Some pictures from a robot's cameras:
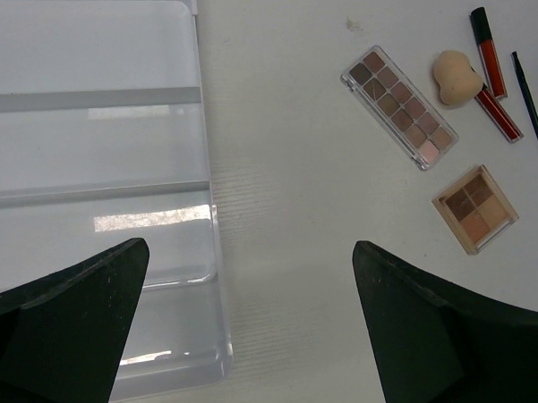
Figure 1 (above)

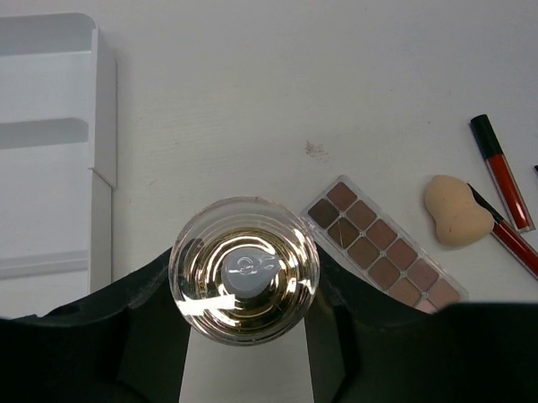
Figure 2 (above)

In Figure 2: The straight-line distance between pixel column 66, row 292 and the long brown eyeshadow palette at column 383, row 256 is 22.9 cm.
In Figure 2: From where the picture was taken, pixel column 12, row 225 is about 24.9 cm away.
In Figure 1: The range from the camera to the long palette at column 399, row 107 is 35.4 cm.
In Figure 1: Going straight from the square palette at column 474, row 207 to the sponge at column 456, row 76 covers 13.1 cm.
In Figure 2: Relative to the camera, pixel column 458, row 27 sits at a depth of 34.2 cm.
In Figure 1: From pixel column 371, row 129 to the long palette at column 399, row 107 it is 3.8 cm.
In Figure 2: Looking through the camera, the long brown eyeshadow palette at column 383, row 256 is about 26.2 cm away.
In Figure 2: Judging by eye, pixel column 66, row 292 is 23.8 cm from the camera.
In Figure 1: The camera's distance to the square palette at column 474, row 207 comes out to 35.3 cm.
